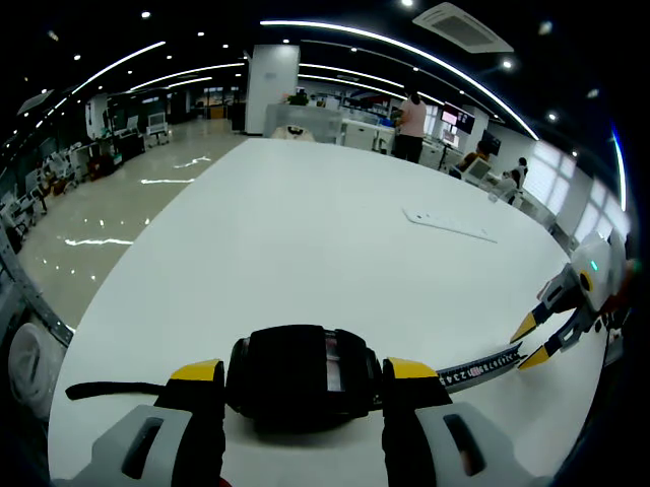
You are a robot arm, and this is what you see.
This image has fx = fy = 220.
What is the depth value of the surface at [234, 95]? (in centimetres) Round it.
~459 centimetres
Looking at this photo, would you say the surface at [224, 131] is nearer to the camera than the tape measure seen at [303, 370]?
no
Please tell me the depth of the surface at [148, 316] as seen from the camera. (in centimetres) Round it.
~17 centimetres
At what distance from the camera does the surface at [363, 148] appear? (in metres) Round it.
~2.78 metres
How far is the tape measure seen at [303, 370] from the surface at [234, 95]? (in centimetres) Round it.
~676 centimetres
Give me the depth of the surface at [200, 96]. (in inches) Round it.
~176 inches
